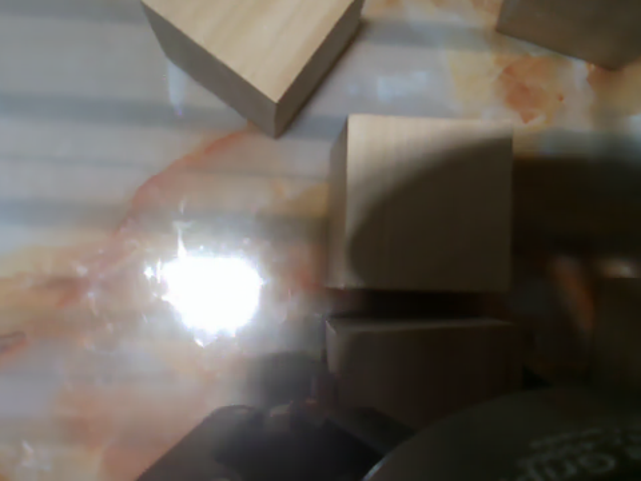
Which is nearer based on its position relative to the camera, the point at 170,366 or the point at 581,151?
the point at 170,366

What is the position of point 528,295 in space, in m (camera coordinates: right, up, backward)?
(0.093, -0.025, -0.272)

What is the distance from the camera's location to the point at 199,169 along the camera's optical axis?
0.27 meters

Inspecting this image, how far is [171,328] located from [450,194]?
13.1 centimetres

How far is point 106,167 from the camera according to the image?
262 millimetres

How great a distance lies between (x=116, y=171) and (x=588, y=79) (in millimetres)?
218

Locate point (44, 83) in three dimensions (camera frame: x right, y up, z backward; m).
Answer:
(-0.119, 0.068, -0.263)

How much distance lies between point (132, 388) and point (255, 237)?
0.08 meters

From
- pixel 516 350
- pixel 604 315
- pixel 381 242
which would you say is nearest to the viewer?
pixel 516 350

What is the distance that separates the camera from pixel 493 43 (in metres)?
0.28

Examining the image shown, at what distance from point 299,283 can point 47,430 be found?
0.12 m

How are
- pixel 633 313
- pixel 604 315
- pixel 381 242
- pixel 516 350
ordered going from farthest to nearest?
pixel 604 315
pixel 633 313
pixel 381 242
pixel 516 350

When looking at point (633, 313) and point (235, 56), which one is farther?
point (633, 313)

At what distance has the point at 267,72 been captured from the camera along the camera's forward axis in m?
0.21

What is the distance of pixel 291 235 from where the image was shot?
26.5cm

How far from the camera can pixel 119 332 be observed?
0.26 m

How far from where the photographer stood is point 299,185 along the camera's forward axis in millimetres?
267

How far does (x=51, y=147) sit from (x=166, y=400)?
0.12 m

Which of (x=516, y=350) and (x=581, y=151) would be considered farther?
(x=581, y=151)

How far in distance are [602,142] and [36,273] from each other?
258 millimetres

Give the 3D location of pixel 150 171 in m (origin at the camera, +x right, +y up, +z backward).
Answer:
(-0.074, 0.030, -0.263)

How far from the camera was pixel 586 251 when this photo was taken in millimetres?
275

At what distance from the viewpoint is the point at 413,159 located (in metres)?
0.21
